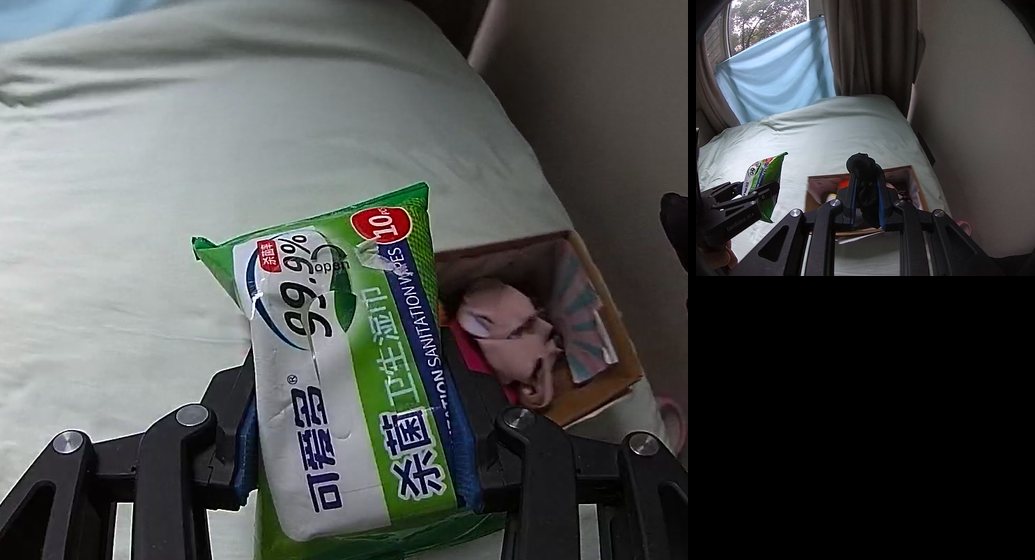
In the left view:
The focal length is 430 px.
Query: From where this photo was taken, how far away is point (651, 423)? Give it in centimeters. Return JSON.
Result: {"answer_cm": 39.9}
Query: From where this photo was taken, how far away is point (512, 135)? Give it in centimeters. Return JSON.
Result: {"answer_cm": 57.8}
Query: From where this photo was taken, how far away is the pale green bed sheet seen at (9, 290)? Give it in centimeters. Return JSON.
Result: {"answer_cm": 36.7}
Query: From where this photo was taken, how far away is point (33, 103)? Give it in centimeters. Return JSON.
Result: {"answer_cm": 48.0}
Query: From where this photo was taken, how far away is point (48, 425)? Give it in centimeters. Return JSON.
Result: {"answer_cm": 32.1}
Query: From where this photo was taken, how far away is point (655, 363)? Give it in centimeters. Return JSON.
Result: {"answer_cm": 55.5}
